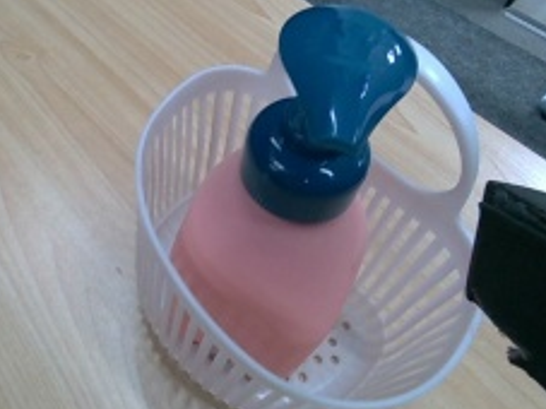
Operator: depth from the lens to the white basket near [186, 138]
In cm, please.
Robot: roughly 22.9 cm
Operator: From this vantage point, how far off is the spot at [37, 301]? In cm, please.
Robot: roughly 24.4 cm
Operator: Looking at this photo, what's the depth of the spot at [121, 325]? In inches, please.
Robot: roughly 9.8 in
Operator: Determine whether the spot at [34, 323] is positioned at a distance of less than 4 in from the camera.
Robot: no
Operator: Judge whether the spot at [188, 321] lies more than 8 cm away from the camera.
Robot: yes
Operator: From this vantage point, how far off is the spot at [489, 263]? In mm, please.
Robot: roughly 94 mm
